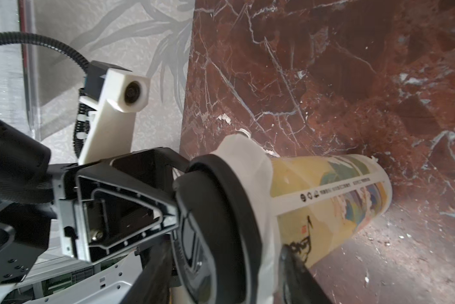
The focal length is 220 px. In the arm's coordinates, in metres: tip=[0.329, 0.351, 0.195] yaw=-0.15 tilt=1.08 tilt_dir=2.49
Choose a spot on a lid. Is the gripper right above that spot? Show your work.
Lid: at (215, 235)
Spot straight below the gripper: (285, 230)
Error right in the image ≈ -0.007 m
Error up in the image ≈ 0.004 m
Image right, in the arm's axes = (cos(yaw), sin(yaw)) = (cos(-0.15), sin(-0.15)) = (0.989, -0.149)
Image up, in the arm's axes = (-sin(yaw), cos(yaw)) = (0.149, 0.989)
Move = error right × image right + error up × image up = -0.007 × (0.989, -0.149) + 0.004 × (0.149, 0.989) = (-0.006, 0.005) m
New position = tip + move = (0.329, 0.351) + (-0.006, 0.005) = (0.323, 0.356) m
Length of the move = √((-0.006)² + 0.005²) = 0.008 m
Lined up (within 0.02 m)? 0.008 < 0.02, so yes
